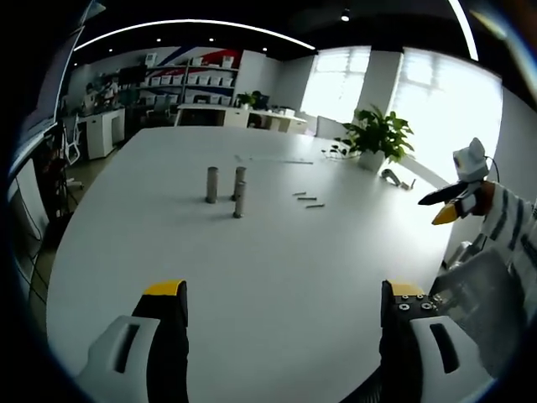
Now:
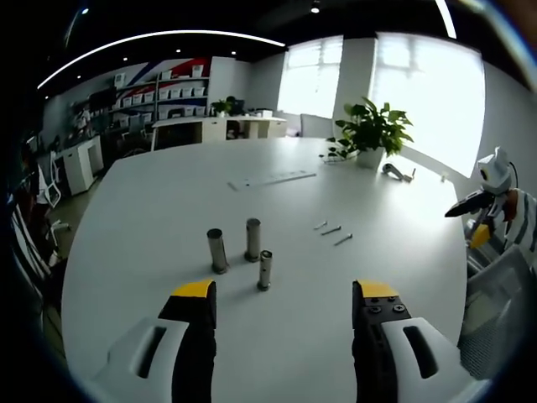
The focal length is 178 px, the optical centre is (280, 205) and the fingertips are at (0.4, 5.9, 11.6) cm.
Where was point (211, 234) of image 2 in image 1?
[210, 169]
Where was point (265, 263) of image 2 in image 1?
[240, 189]
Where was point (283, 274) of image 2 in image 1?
[256, 213]
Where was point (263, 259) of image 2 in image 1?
[239, 185]
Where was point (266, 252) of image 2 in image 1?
[243, 183]
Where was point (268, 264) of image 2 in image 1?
[242, 191]
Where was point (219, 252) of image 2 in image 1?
[212, 184]
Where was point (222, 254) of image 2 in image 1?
[214, 187]
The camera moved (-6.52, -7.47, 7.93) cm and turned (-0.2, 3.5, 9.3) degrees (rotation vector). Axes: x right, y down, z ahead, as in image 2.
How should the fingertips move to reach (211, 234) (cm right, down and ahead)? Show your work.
Same point in image 1: (210, 169)
Lens distortion: too large to triangulate
Estimated depth ≈ 19.7 cm
Right of the camera ≈ -8.3 cm
Down from the camera ≈ 3.5 cm
From the fingertips = (right, down, depth) − fingertips = (-8.3, 3.5, 19.7) − (0.4, 5.9, 11.6) = (-8.7, -2.4, 8.1) cm
Would the fingertips close on that exact spot? no
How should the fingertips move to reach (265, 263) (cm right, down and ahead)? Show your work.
Same point in image 1: (240, 189)
Lens distortion: small
With the camera's turn undone = (240, 189) rotated by (0.2, -3.5, -9.3) degrees = (226, 196)
Parallax in y = 196 − 263 = -67 px
Pixels from centre = 196 − 205 = -9 px
Depth = (focal length × move down − pixels from centre × move ahead) / parallax = (178 × (-7.47) − (-9) × 7.93) / (-67) = (-1329.66 − (-71.37)) / (-67) = -1258.29 / (-67) = 18.8 cm
Right of the camera ≈ -1.7 cm
Down from the camera ≈ 6.4 cm
From the fingertips = (right, down, depth) − fingertips = (-1.7, 6.4, 18.8) − (0.4, 5.9, 11.6) = (-2.1, 0.5, 7.2) cm
Would the fingertips close on that exact spot? no
